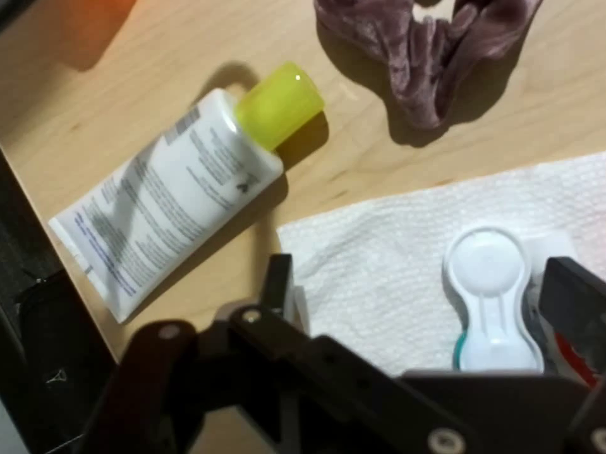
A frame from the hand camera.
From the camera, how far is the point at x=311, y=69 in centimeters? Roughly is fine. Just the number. 19
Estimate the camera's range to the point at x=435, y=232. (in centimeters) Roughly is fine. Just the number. 18
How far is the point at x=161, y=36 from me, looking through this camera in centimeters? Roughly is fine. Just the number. 20
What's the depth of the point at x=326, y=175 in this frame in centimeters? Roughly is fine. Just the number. 19
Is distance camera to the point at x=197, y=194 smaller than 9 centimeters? no
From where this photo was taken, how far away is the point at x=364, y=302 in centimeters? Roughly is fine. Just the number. 19
